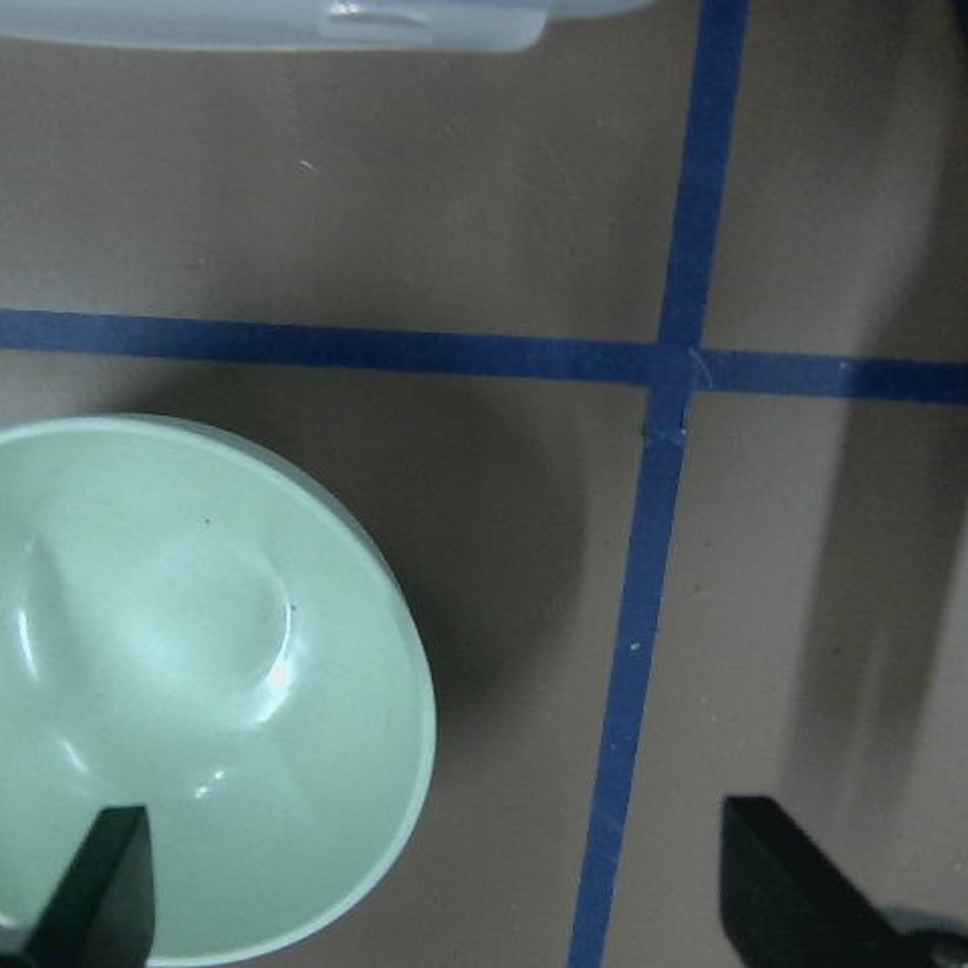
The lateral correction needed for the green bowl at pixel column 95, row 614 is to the left.
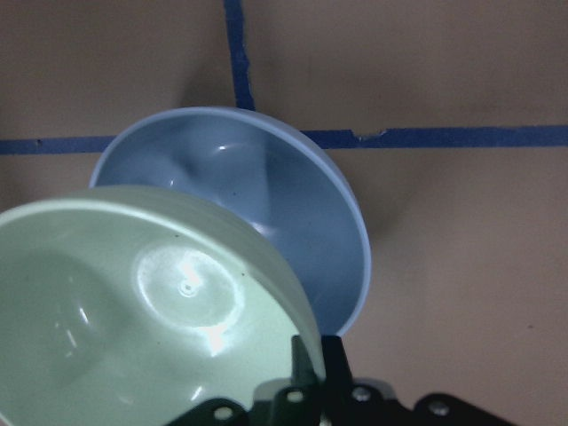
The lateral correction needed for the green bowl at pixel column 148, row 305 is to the left.
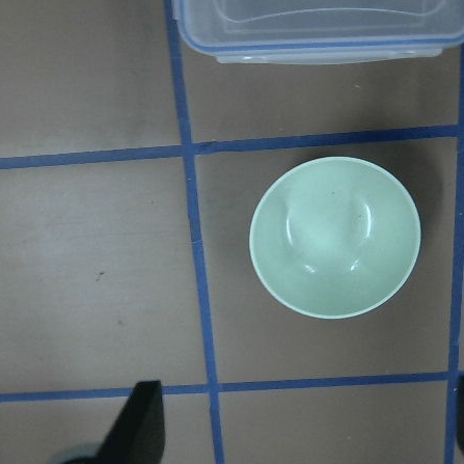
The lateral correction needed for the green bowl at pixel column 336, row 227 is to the right.
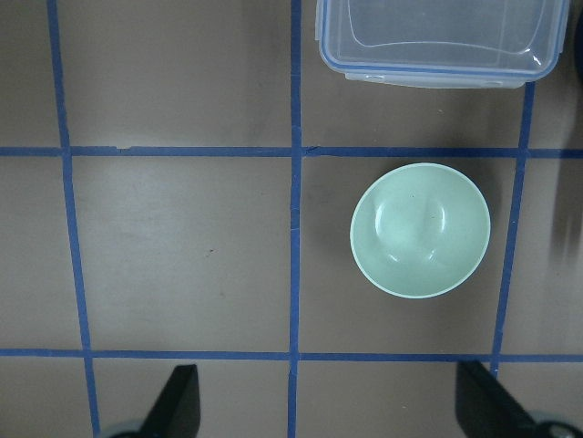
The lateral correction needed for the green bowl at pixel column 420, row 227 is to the right.
